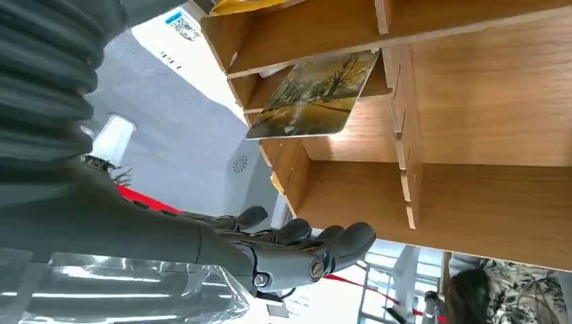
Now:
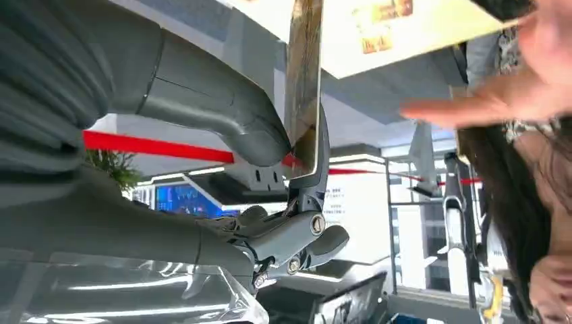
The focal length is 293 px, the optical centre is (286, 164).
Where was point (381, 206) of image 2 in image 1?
[351, 313]
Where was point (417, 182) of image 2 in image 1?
[392, 304]
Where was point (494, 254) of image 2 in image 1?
out of view
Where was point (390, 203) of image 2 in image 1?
[361, 312]
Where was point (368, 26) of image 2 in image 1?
hidden
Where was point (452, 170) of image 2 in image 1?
[431, 311]
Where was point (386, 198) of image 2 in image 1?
[359, 305]
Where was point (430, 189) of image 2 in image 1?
[404, 315]
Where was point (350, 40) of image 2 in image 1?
hidden
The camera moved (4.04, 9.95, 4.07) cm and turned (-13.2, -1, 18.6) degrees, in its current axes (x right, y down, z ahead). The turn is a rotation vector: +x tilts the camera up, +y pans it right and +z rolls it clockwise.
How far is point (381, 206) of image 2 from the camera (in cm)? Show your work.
Same point in image 1: (351, 313)
Lens distortion: small
With the camera's turn undone = (351, 313) rotated by (13.2, 1, -18.6) degrees = (382, 211)
Shift in y = 211 - 206 = 5 px, too small to triangulate
Estimated depth ≈ 503.3 cm
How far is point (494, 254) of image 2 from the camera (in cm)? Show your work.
Same point in image 1: out of view, so can't triangulate
Estimated depth ≈ 147.2 cm
